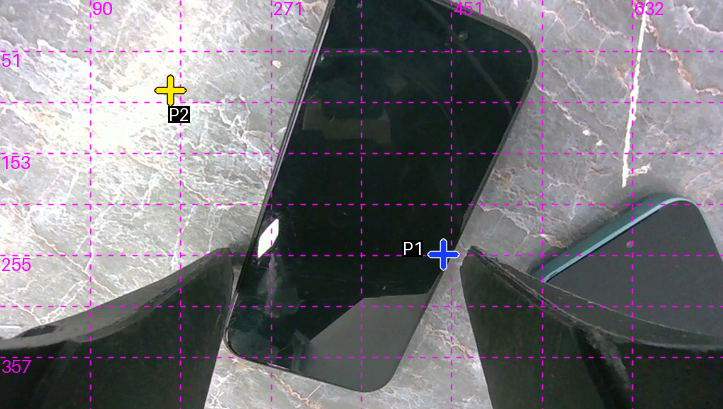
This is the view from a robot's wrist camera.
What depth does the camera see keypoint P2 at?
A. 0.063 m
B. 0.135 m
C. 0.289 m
B
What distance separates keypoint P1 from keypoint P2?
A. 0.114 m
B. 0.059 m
A
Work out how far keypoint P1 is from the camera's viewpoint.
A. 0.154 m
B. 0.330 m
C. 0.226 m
A
